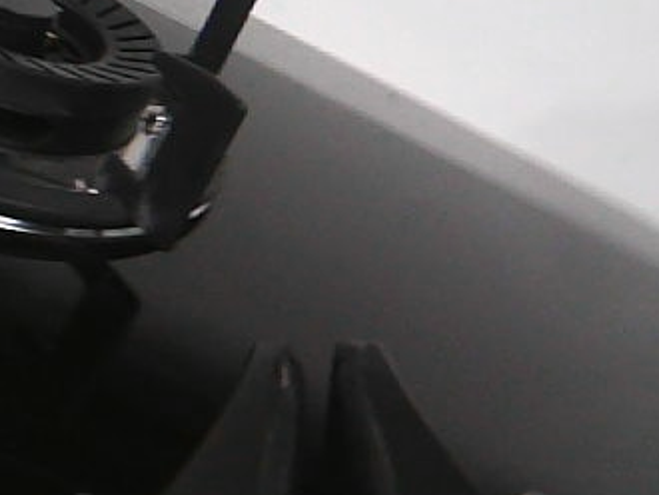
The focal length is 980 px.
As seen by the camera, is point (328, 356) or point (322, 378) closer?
point (322, 378)

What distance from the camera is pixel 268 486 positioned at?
0.272ft

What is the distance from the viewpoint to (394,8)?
0.583m

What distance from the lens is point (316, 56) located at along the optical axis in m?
0.580

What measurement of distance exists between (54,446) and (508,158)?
0.432m

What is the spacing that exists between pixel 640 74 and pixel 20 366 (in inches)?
18.56

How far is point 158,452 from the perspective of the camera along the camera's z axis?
0.232 metres

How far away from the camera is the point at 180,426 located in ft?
0.799

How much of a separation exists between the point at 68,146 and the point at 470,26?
34.8 centimetres

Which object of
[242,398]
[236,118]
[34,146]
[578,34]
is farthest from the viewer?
[578,34]

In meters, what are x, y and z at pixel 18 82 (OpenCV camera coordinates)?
(-0.089, -0.047, 0.277)

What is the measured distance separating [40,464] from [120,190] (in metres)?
0.100

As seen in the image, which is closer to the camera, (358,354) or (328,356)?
(358,354)

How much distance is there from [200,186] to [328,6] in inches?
13.24

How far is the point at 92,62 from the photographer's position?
313 mm

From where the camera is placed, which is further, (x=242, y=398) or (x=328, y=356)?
(x=328, y=356)

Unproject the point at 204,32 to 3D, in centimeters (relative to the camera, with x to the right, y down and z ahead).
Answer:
(-5.0, -8.6, 38.8)

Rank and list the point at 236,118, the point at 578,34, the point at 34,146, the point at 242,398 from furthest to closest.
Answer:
the point at 578,34 → the point at 34,146 → the point at 236,118 → the point at 242,398

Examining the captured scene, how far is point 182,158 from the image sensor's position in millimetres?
273

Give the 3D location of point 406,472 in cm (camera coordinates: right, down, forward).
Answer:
(0.6, 1.9, 8.6)

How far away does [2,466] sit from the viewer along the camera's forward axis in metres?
0.206

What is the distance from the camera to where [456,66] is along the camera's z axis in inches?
23.62

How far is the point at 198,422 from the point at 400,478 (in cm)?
16.8
